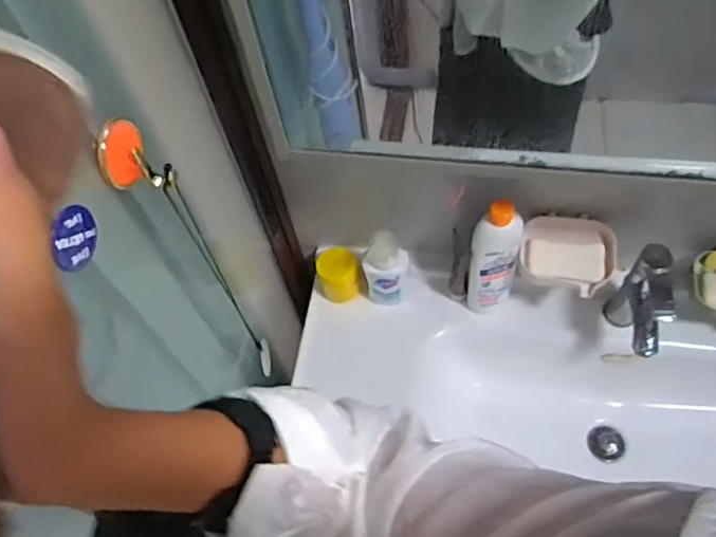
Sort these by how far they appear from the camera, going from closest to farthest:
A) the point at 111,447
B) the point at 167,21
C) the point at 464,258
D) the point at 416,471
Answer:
the point at 111,447 → the point at 416,471 → the point at 167,21 → the point at 464,258

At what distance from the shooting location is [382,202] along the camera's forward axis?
984 millimetres

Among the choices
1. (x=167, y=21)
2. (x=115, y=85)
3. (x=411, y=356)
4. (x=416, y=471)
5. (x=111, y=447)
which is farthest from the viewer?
(x=411, y=356)

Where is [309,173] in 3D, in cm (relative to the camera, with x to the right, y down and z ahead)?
(-8.0, -15.8, 101.8)

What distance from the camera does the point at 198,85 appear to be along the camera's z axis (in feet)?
2.10

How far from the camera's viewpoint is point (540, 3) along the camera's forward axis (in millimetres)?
904

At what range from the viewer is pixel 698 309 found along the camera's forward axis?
2.791 feet

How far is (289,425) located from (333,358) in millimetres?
618

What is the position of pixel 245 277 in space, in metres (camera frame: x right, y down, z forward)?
(-0.153, 0.012, 0.841)

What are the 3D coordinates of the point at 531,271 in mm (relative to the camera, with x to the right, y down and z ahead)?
(242, 4, 827)

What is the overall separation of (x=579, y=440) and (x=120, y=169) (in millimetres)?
816

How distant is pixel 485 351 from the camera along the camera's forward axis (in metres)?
0.97

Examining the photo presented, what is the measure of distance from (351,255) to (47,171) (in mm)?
724

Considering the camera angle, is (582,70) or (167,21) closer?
(167,21)

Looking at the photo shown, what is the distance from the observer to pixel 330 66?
935 mm

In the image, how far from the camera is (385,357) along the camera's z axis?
3.180 feet

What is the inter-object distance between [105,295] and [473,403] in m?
0.64

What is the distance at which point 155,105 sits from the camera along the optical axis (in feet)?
1.88

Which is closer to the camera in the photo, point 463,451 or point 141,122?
point 463,451

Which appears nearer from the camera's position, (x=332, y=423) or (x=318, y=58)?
(x=332, y=423)

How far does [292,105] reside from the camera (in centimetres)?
98.2

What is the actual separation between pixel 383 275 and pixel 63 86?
70.6cm

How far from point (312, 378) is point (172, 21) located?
0.55m
